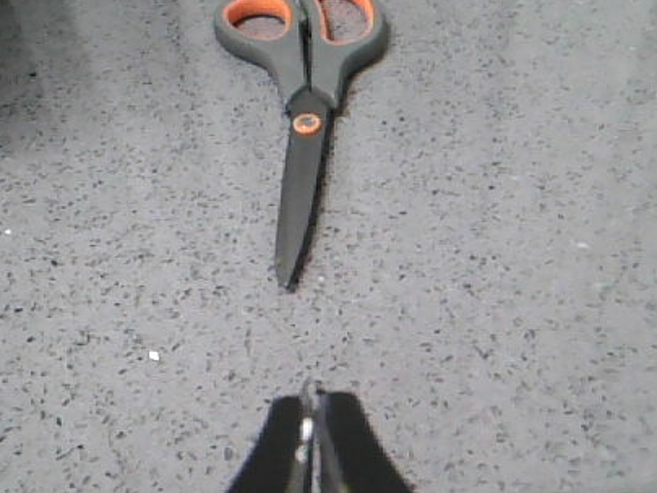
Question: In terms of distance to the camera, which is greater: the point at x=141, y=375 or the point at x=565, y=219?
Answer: point at x=565, y=219

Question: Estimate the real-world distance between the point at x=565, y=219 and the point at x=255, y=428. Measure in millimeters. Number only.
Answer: 132

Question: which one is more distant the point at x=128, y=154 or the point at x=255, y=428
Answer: point at x=128, y=154

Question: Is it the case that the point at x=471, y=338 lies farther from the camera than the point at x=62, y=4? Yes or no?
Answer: No

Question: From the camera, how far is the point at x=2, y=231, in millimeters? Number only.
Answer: 289

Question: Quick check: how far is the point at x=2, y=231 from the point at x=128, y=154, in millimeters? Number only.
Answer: 57

